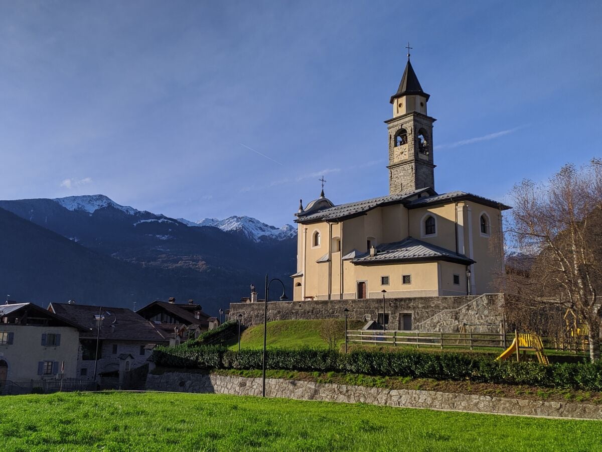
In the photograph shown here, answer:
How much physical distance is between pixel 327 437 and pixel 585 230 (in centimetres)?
1644

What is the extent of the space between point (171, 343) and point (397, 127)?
33.2 meters

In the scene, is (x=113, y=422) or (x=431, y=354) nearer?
(x=113, y=422)

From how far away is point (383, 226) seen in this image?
47.0 metres

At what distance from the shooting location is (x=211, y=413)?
1689 centimetres

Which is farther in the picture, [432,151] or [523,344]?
[432,151]

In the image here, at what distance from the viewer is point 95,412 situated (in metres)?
16.8

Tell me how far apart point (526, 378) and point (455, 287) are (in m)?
18.8

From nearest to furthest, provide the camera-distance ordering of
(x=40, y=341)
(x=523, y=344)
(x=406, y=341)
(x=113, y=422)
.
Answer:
(x=113, y=422) < (x=523, y=344) < (x=406, y=341) < (x=40, y=341)

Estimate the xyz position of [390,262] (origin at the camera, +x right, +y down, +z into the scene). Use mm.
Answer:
(6969, 2847, 40438)

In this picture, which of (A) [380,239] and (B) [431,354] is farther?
(A) [380,239]

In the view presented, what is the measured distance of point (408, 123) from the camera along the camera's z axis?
187 ft

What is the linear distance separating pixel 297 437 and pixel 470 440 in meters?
4.29

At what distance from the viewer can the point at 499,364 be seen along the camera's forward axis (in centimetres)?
2156

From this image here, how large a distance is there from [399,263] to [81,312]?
3341 centimetres

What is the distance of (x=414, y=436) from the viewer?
13188 mm

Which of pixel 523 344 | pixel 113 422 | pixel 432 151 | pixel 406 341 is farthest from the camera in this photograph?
pixel 432 151

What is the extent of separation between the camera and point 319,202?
188ft

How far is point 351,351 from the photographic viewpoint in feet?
92.8

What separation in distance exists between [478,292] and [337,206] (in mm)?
17028

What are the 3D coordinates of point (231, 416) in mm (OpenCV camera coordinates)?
(-2181, 5961, 16219)

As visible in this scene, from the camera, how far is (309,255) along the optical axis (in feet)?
159

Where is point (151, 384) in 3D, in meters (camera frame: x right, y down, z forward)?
(-11.16, 11.83, 38.50)
